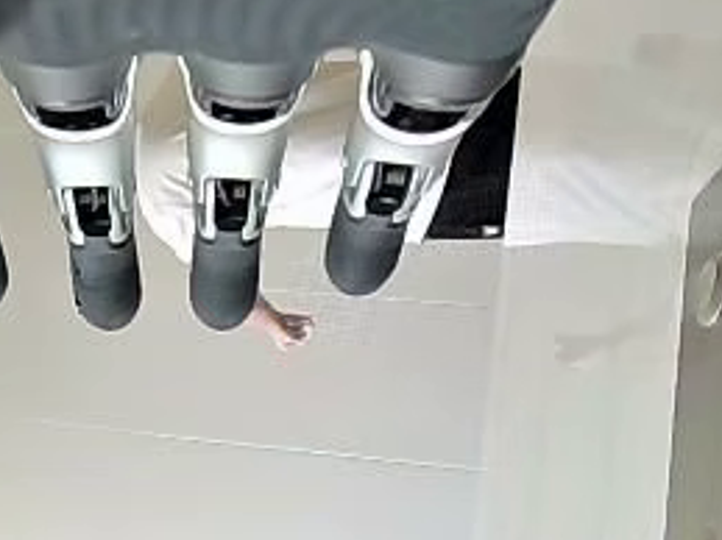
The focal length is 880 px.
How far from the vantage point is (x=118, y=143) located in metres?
0.149

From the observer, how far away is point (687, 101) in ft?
1.746

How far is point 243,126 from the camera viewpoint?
6.11 inches

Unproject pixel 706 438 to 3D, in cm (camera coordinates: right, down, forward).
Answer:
(15.7, 8.2, 44.6)

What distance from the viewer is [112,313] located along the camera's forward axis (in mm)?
186

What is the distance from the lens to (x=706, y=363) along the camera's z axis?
0.462m

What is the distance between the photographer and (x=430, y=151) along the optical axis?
0.514ft

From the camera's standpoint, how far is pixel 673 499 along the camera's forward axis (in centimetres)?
46.0

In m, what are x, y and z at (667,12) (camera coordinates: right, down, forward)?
(0.163, -0.135, 0.574)

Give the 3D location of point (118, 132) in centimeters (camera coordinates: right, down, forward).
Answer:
(-3.9, -2.3, 14.7)

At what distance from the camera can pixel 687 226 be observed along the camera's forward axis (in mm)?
514

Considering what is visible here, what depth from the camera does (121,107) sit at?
0.466 feet
